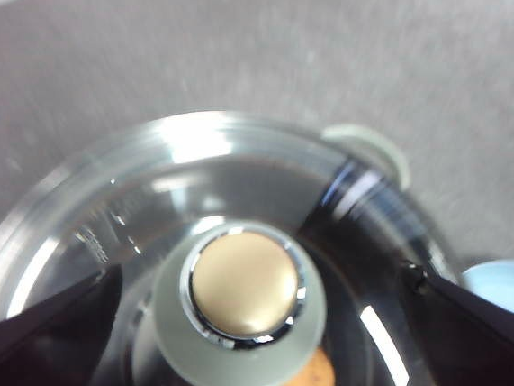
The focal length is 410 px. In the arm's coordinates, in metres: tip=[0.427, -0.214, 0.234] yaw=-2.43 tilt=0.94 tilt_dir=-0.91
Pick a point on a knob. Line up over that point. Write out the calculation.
Knob: pixel (241, 309)
Spot straight below the gripper: (257, 295)
Gap right in the picture ~ -0.005 m
Gap up in the picture ~ -0.005 m
Picture right, in the arm's axes = (cos(yaw), sin(yaw)) = (cos(-2.43), sin(-2.43)) = (-0.757, -0.653)
Picture up, in the arm's axes = (-sin(yaw), cos(yaw)) = (0.653, -0.757)
Move = gap right * picture right + gap up * picture up = -0.005 * (-0.757, -0.653) + (-0.005) * (0.653, -0.757) = (0.001, 0.007) m
Goal = tip + move = (0.427, -0.214) + (0.001, 0.007) = (0.428, -0.207) m
Length of the move = sqrt(0.001**2 + 0.007**2) = 0.007 m
Lined up before moving (within 0.02 m)? 0.007 < 0.02, so yes
